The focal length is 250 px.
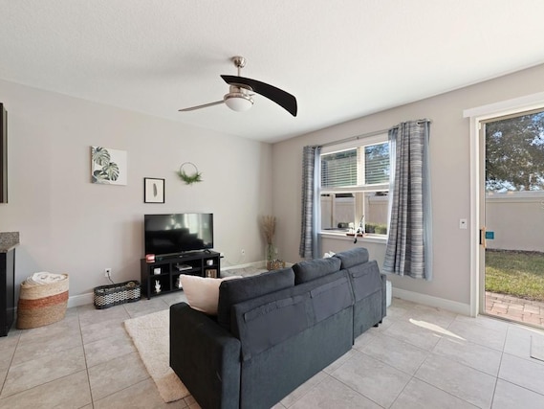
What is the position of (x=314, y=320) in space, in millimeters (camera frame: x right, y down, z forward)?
(320, 869, 1868)

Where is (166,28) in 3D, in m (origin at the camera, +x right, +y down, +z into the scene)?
(-0.85, -1.44, 2.08)

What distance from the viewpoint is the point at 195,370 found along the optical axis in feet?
5.33

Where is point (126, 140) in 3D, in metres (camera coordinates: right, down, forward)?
(-2.15, -0.95, 3.82)

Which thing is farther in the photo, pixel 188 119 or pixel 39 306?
pixel 188 119

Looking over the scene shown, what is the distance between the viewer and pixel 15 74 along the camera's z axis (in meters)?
2.89

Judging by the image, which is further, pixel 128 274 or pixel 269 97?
pixel 128 274

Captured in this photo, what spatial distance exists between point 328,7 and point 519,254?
3286 mm

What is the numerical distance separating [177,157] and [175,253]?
1.59 meters

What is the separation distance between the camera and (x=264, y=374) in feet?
5.15

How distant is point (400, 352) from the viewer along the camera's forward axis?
7.29ft

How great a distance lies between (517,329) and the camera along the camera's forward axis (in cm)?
253

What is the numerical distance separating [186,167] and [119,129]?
3.61ft

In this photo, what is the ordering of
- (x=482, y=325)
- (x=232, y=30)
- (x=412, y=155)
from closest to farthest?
(x=232, y=30) → (x=482, y=325) → (x=412, y=155)

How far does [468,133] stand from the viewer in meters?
2.92

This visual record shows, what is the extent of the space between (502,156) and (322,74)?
2.33 m

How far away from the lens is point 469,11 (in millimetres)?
1808

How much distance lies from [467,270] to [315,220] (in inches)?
93.2

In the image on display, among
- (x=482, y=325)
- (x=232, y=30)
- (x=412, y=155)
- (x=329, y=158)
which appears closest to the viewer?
(x=232, y=30)

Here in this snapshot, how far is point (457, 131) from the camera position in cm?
300

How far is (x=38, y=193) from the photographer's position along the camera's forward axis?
10.5ft

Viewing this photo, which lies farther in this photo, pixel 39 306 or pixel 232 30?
pixel 39 306

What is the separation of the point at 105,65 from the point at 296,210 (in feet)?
12.0
